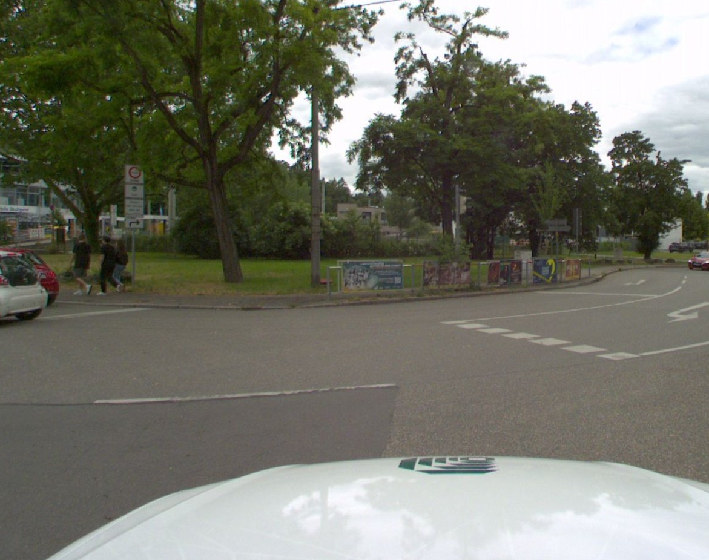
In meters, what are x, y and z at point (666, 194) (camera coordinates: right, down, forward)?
(27.50, -7.36, 47.72)

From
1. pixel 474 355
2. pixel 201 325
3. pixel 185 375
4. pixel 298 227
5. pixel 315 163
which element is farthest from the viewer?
pixel 298 227

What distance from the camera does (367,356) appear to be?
8026mm

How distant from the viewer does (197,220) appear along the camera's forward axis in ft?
134

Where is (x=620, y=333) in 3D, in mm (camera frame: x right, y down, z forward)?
(4510, 890, 9408)

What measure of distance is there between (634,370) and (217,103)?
14.8 m

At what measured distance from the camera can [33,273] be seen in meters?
12.8

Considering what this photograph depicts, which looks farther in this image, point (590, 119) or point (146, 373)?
point (590, 119)

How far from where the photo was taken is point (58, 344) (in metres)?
9.67

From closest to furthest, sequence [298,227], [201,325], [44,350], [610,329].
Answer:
[44,350]
[610,329]
[201,325]
[298,227]

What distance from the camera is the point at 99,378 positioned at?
7.28 metres

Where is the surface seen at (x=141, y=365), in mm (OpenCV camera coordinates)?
(-2587, 1034, 7964)

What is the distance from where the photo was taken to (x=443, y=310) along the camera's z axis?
1399cm

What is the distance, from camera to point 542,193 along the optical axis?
35044mm

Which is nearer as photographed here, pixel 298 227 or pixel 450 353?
pixel 450 353

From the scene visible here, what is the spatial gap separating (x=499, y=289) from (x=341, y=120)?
26.1 feet

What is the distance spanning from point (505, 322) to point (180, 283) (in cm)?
1298

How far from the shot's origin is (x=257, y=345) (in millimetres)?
9274

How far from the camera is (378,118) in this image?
23170mm

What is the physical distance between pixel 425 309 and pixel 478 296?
14.4 feet

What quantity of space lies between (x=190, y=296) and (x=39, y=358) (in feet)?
32.7

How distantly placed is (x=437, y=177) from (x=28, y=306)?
52.8 ft
